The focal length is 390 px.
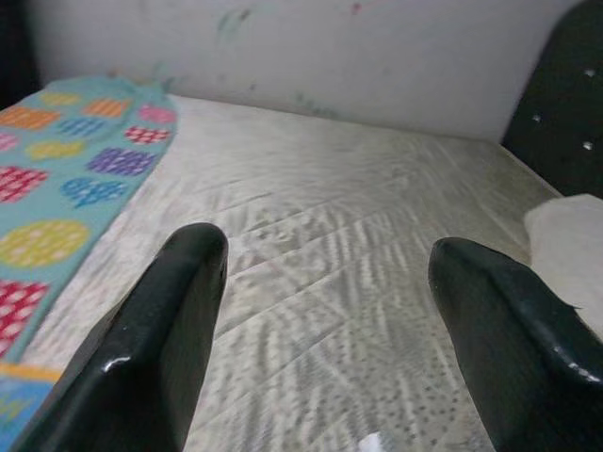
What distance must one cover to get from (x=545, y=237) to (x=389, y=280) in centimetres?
34.5

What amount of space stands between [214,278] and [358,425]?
451 mm

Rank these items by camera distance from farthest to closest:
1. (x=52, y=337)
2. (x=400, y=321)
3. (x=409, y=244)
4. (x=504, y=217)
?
(x=504, y=217)
(x=409, y=244)
(x=400, y=321)
(x=52, y=337)

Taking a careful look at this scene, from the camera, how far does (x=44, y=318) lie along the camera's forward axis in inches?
20.87

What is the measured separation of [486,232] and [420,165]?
352 mm

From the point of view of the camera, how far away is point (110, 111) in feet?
3.684

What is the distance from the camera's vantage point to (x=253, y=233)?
30.01 inches

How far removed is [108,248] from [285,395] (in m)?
0.403

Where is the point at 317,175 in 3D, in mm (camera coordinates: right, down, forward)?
(32, -135, 1024)

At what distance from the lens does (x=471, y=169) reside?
1.248 m

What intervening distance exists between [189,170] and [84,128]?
1.115 feet

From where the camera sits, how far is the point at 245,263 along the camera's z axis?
68.5 cm

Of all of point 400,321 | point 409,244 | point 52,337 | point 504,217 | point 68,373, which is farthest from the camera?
point 504,217

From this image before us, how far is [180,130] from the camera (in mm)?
1117

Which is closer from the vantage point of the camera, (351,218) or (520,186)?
(351,218)

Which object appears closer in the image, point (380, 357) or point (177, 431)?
point (177, 431)

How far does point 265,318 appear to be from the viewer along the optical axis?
0.586 m

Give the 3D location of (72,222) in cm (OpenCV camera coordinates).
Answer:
(-42.8, -0.7, 70.0)

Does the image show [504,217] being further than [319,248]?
Yes

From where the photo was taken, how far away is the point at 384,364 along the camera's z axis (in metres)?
0.551

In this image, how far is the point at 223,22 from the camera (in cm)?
130.3

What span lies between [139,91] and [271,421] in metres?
1.191

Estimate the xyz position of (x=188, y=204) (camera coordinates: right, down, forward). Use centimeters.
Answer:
(-24.6, -4.5, 81.0)
